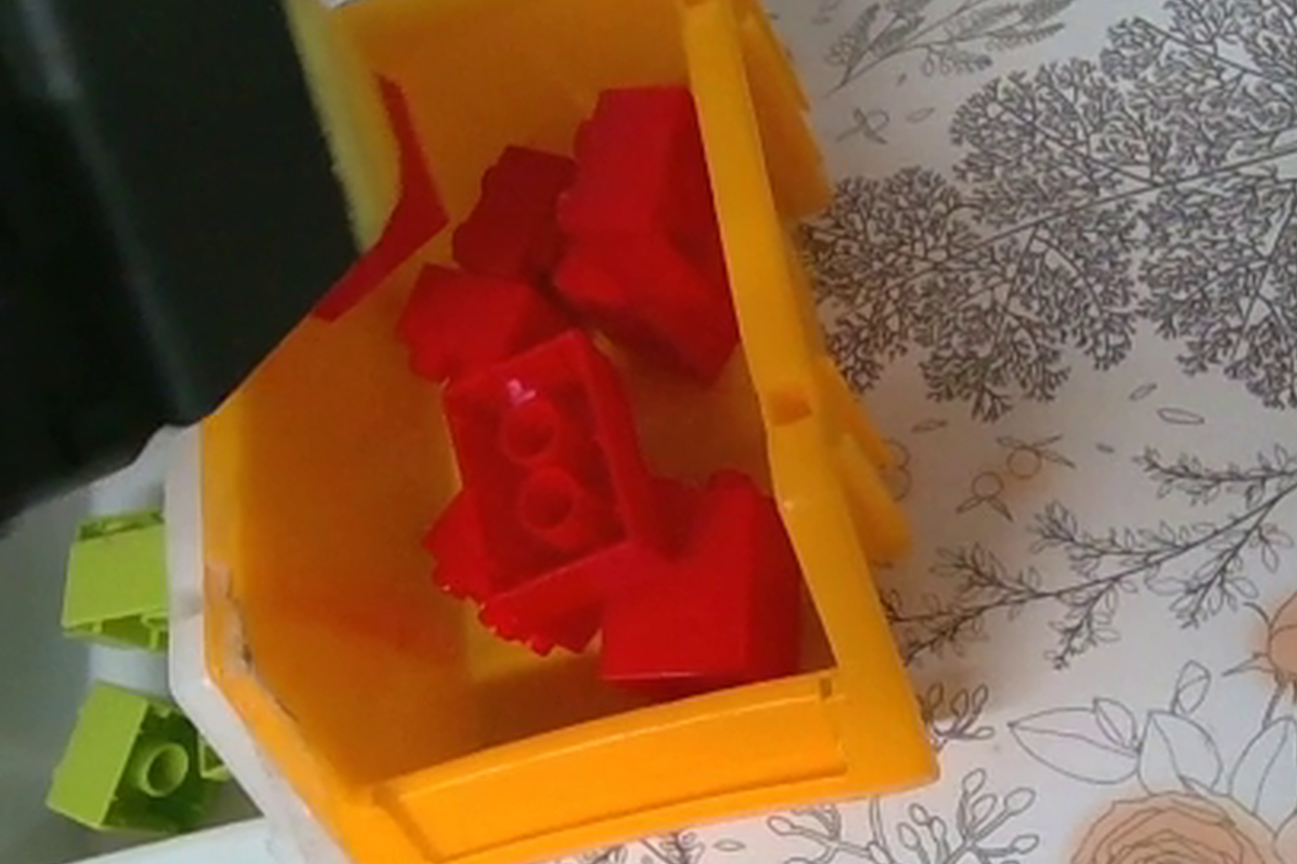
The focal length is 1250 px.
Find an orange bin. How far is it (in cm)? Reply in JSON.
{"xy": [396, 718], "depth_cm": 26.2}
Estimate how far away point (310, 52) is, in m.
0.16
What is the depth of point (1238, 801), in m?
0.23
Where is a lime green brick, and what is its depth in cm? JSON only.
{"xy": [141, 773], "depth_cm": 29.3}
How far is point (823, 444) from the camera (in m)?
0.20
